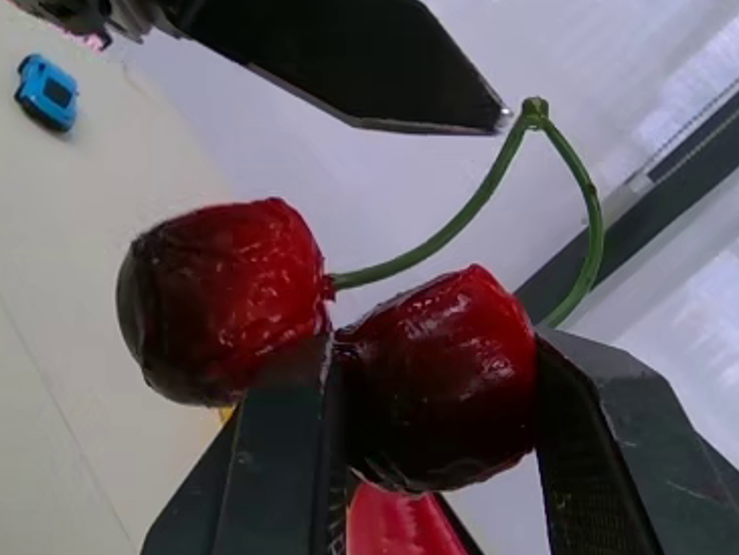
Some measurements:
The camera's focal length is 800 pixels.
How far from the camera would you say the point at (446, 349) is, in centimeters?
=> 9.3
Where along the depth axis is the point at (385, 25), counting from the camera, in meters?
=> 0.146
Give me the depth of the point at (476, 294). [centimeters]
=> 9.7
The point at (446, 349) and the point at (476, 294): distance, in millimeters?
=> 9
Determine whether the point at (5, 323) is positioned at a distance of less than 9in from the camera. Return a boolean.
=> false
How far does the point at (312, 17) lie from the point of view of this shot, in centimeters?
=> 14.7
